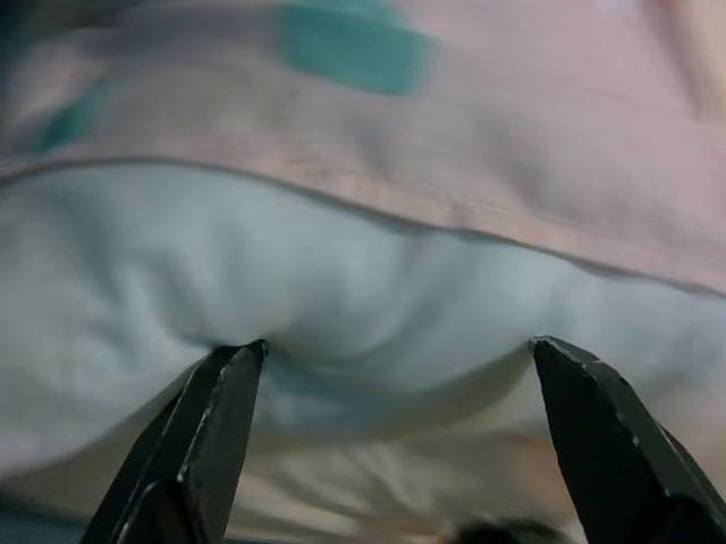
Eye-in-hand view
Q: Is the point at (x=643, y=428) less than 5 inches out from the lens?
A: Yes
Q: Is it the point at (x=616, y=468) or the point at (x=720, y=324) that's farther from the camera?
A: The point at (x=720, y=324)
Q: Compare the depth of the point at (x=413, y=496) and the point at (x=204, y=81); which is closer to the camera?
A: The point at (x=204, y=81)
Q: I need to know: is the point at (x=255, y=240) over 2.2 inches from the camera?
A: Yes
